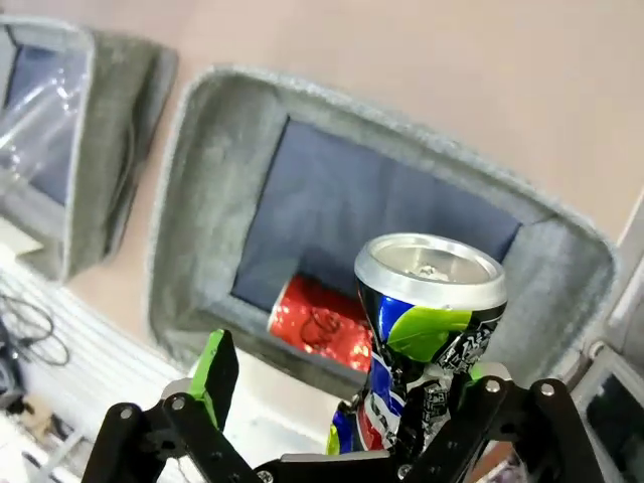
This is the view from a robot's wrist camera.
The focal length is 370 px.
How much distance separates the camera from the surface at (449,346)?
approximately 0.119 metres
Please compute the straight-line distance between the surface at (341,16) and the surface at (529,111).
approximately 0.137 metres
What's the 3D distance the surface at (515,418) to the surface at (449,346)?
approximately 0.037 metres
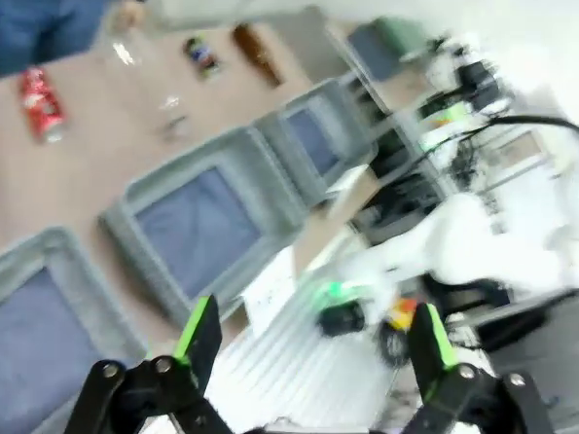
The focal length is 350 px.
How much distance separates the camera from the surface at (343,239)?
approximately 0.897 metres
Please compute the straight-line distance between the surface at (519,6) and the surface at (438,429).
approximately 2.318 metres
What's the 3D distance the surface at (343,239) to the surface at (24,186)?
approximately 0.726 metres
